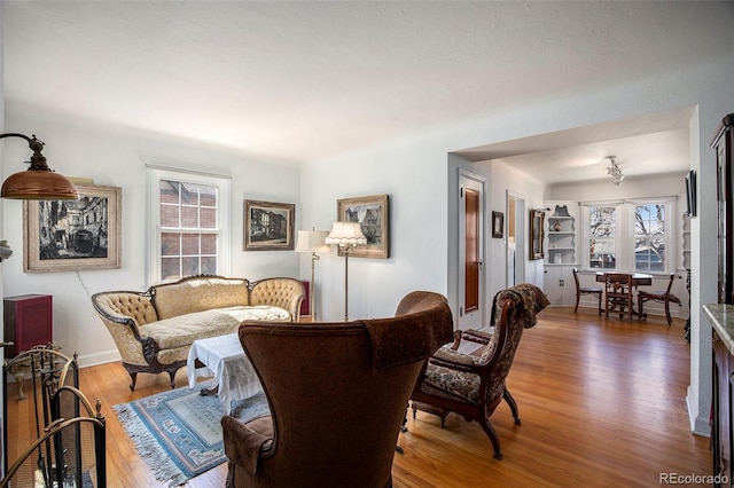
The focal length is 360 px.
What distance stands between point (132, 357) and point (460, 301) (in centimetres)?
336

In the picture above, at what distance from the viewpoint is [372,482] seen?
56.1 inches

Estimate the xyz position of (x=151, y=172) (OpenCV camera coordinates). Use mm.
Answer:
(-2493, -831, 4215)

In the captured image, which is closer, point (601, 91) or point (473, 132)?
point (601, 91)

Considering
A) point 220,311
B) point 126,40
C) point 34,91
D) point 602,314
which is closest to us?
point 126,40

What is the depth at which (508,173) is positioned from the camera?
587cm

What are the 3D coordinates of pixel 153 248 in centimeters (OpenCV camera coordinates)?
(-250, 5, 425)

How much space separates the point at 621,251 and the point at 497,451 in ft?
20.4

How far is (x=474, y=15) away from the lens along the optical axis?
78.5 inches

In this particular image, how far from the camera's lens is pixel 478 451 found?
2264 millimetres

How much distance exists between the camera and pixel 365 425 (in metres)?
1.33

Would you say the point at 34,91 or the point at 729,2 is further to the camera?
the point at 34,91

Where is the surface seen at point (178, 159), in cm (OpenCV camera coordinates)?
(-231, -103, 445)

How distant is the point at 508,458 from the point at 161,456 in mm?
2097

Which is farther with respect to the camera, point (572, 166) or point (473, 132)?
point (572, 166)

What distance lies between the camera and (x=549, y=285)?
7258mm

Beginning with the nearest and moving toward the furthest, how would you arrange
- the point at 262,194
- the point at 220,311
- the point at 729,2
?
the point at 729,2
the point at 220,311
the point at 262,194

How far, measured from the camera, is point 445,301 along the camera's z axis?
1578mm

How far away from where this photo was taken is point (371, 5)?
75.6 inches

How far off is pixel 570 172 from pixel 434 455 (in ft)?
18.2

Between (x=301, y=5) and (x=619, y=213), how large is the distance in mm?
7137

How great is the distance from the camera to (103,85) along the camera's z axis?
113 inches

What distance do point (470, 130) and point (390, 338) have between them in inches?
125
